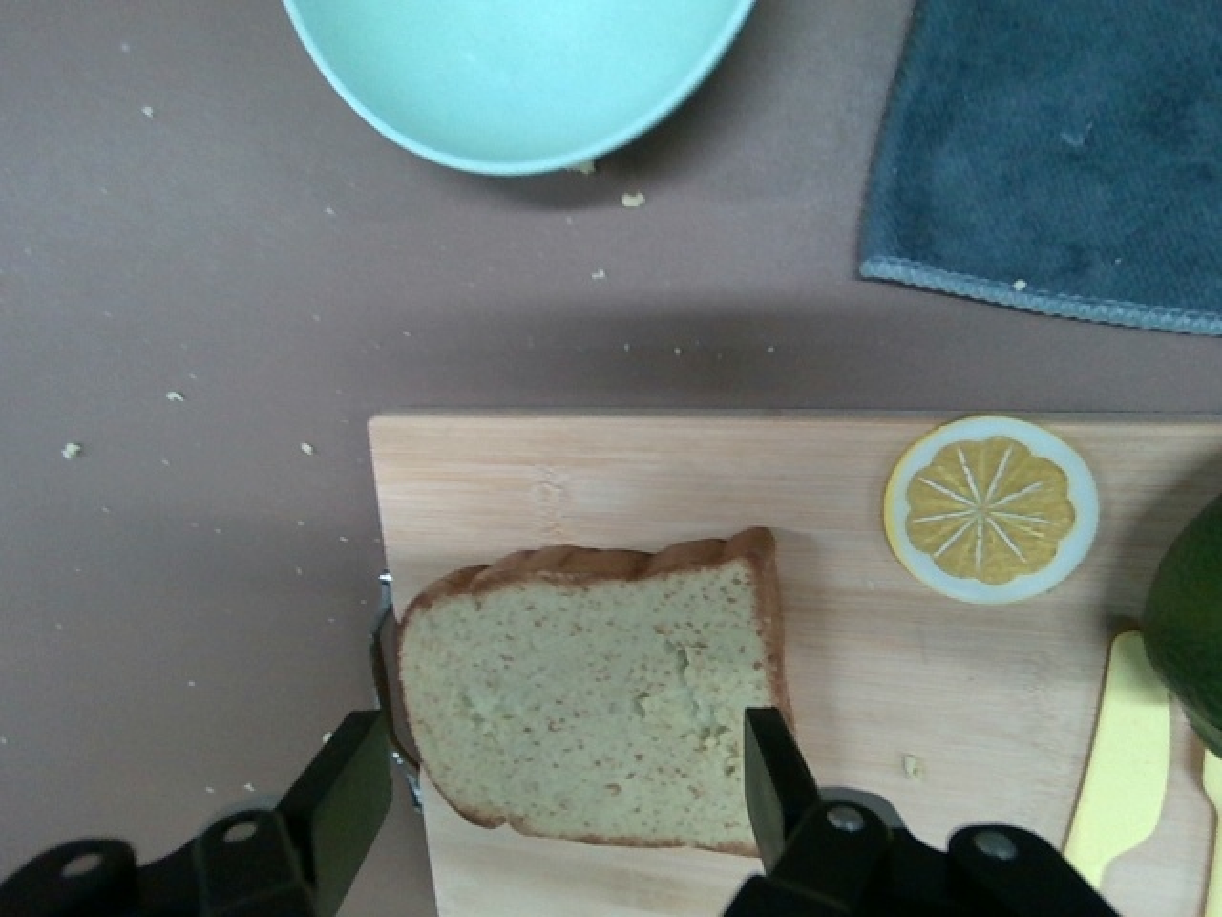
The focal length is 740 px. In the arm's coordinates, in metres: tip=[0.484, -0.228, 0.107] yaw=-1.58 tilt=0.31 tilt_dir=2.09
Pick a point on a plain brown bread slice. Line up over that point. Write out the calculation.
Plain brown bread slice: at (592, 698)
Where the gripper would land: (646, 580)
Error right in the image: about -0.020 m
Error up in the image: about -0.047 m
Image right, in the arm's axes = (cos(yaw), sin(yaw)) = (cos(-1.58), sin(-1.58)) = (-0.009, -1.000)
Image up, in the arm's axes = (-sin(yaw), cos(yaw)) = (1.000, -0.009)
Move = error right * image right + error up * image up = -0.020 * (-0.009, -1.000) + (-0.047) * (1.000, -0.009) = (-0.047, 0.020) m
Goal = tip + move = (0.484, -0.228) + (-0.047, 0.020) = (0.437, -0.208) m
Length of the move = sqrt((-0.047)^2 + 0.020^2) = 0.051 m
Lined up before moving (within 0.02 m)? 0.051 >= 0.02, so no
